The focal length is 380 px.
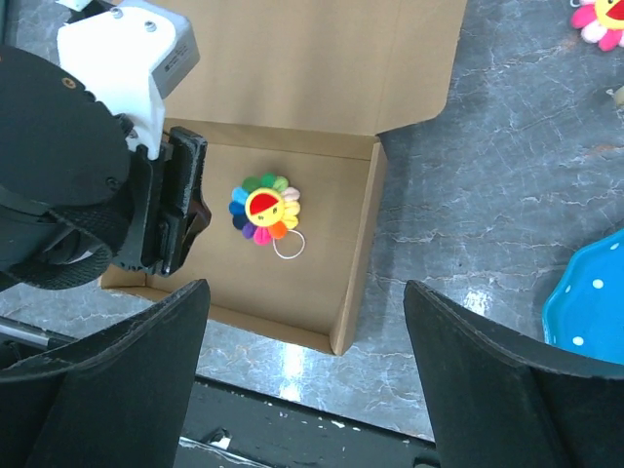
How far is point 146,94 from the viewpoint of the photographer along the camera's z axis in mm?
192

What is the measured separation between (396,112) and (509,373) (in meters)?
0.269

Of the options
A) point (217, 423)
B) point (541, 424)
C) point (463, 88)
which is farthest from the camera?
point (217, 423)

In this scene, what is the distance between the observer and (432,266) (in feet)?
1.155

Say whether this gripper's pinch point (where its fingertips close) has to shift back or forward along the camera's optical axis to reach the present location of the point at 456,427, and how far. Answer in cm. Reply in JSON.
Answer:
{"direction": "back", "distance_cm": 5.3}

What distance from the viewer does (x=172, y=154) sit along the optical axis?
223 mm

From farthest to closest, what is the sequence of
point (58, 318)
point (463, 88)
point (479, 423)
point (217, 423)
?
1. point (58, 318)
2. point (217, 423)
3. point (463, 88)
4. point (479, 423)

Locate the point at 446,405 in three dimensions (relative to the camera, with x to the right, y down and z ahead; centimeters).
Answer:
(3.7, 4.7, 10.3)

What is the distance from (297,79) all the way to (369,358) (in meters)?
0.268

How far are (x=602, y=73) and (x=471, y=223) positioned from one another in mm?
166

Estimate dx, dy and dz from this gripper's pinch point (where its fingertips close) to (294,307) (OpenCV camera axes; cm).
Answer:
(-1.4, 5.3, 23.7)

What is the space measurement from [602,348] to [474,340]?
11.54 inches

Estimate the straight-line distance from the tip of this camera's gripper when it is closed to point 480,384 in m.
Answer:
0.078

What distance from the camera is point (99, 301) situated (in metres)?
0.469

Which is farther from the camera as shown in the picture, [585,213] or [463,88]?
[463,88]

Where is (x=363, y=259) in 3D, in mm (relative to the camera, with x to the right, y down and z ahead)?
(46, 22, 331)

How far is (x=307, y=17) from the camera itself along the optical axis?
0.350 m

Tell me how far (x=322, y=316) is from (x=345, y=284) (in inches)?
1.56

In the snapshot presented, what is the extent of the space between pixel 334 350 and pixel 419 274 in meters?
0.111

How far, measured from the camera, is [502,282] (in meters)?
0.333

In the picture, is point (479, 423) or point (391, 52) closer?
point (479, 423)

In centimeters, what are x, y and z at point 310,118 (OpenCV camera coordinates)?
(0.0, -10.3, 33.8)

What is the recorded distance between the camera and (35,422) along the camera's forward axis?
5.5 cm

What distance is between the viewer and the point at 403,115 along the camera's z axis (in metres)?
0.303

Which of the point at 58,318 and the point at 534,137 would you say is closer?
the point at 534,137

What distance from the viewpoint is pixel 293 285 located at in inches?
15.29

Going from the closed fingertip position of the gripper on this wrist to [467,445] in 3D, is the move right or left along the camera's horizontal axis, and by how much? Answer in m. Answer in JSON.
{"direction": "right", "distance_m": 0.039}
